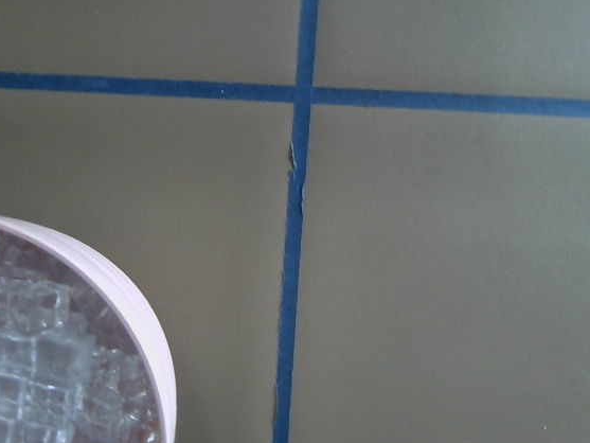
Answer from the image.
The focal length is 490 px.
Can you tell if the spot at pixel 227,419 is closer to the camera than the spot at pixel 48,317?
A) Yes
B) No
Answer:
B
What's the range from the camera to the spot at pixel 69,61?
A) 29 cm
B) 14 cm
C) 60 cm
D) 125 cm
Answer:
A
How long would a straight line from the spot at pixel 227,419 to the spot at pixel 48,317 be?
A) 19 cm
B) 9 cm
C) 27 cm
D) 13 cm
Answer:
D
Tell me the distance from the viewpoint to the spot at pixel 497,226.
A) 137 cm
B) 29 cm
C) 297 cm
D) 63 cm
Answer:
B
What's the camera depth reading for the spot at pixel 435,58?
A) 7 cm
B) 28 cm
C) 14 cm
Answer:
B
